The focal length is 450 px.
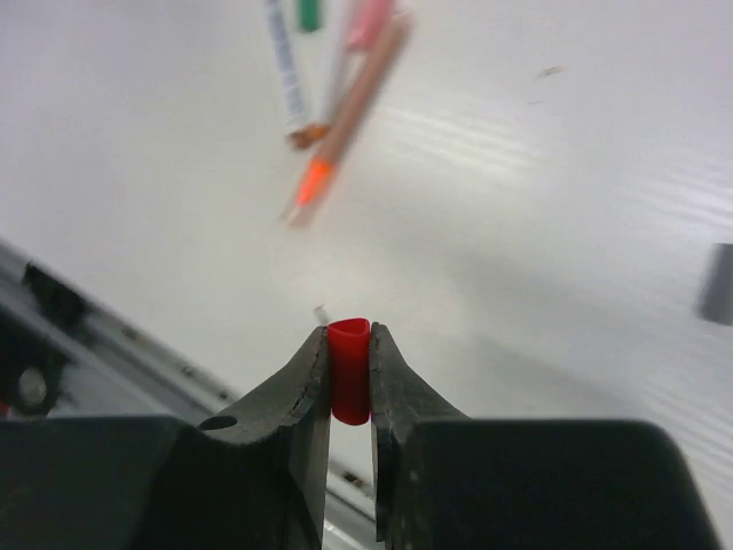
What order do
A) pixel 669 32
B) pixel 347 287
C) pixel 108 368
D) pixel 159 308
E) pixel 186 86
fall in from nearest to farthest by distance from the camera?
pixel 669 32
pixel 347 287
pixel 186 86
pixel 159 308
pixel 108 368

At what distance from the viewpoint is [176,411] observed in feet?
0.998

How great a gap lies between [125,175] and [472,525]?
33.4 cm

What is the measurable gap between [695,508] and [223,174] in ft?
0.897

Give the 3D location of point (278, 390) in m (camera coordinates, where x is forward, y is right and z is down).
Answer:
(0.091, -0.018, 0.023)

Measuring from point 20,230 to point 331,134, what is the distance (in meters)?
0.292

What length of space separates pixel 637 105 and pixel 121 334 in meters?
0.335

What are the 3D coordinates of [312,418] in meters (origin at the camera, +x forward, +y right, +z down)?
(0.082, -0.010, 0.026)

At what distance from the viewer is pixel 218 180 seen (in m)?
0.271

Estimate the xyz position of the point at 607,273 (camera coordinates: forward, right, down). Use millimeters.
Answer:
(191, 102, -2)

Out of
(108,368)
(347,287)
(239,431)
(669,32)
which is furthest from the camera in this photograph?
(108,368)

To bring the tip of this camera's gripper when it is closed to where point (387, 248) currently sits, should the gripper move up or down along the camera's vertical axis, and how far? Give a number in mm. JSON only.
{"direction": "up", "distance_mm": 34}

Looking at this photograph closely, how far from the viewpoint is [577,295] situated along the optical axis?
0.644ft

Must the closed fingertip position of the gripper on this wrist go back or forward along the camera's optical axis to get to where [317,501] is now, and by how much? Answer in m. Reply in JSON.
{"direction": "back", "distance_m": 0.058}

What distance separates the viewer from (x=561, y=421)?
0.035 m

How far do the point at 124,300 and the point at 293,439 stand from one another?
0.979ft

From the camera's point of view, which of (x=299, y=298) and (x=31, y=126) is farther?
(x=31, y=126)

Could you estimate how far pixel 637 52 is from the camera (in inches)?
7.05

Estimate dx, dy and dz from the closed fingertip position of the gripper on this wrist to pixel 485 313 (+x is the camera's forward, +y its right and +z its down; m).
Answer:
(0.065, 0.060, -0.003)

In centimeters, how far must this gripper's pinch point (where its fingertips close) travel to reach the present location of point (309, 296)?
10.7

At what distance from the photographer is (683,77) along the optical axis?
0.570 feet

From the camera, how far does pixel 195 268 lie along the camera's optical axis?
285 mm

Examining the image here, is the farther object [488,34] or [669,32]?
[488,34]

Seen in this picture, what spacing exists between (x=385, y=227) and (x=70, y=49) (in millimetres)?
270

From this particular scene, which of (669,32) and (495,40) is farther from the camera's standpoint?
(495,40)

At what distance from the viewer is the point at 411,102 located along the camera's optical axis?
0.219 metres

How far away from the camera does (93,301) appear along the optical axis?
0.331 m
